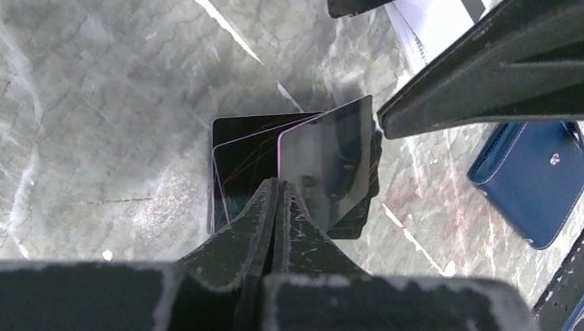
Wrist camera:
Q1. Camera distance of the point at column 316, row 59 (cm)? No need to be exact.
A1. 20 cm

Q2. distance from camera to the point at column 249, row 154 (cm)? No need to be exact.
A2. 19 cm

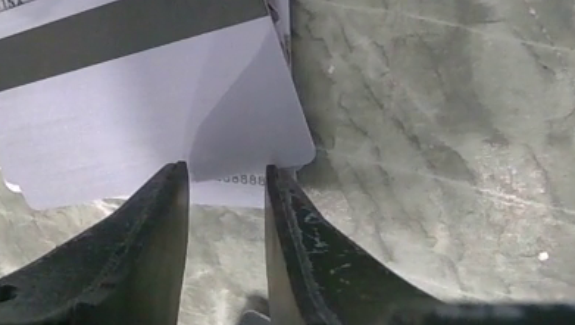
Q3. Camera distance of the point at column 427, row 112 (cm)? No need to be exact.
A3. 14 cm

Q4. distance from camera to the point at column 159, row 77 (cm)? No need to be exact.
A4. 15 cm

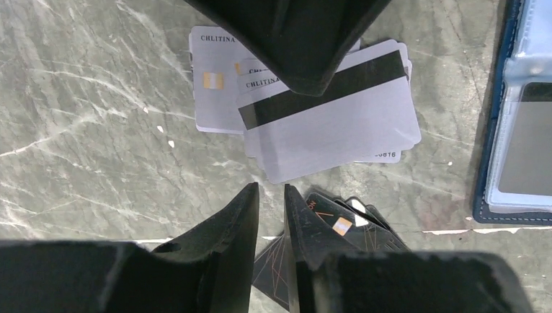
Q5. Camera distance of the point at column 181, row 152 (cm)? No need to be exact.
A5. 19 cm

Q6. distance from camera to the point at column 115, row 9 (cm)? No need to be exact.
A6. 16 cm

